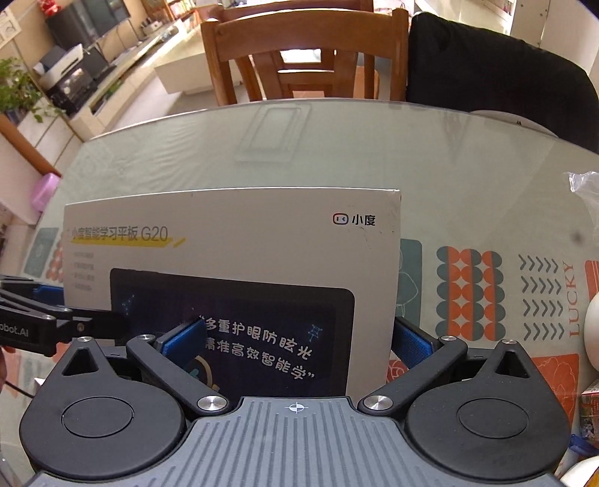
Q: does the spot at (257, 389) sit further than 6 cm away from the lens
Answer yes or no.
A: Yes
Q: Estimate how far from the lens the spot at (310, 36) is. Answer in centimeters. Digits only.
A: 39.6
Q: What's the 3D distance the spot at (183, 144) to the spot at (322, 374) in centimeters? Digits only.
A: 39.6
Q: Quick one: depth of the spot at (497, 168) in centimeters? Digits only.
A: 28.2
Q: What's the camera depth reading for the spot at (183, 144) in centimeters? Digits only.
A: 38.4
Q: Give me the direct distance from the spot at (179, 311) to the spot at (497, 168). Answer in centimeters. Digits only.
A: 38.1
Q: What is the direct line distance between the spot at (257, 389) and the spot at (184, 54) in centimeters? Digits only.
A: 216.9
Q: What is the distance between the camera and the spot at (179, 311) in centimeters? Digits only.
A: 13.4
